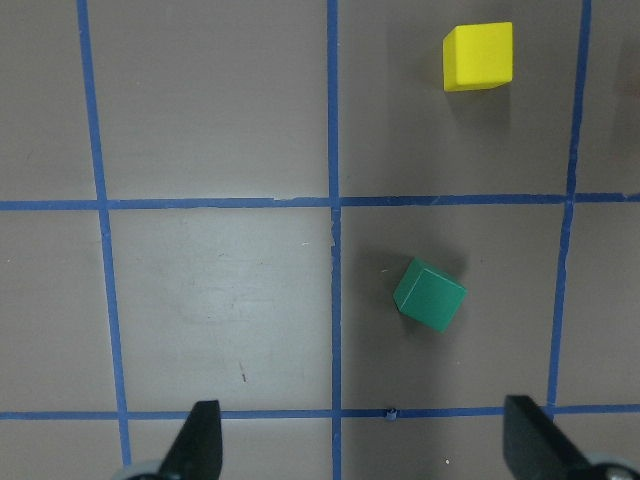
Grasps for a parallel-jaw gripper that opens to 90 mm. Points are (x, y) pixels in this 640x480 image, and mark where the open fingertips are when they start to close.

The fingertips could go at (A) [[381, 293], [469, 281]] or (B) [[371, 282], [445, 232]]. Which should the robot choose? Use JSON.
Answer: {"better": "A", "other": "slips"}

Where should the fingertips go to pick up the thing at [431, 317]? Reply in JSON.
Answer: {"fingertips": [[386, 274], [465, 308]]}

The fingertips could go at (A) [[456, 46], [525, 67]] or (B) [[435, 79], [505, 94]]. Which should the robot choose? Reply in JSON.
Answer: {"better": "B", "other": "finger_hits_object"}

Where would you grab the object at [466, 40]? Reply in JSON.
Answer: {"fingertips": [[449, 98], [499, 20]]}

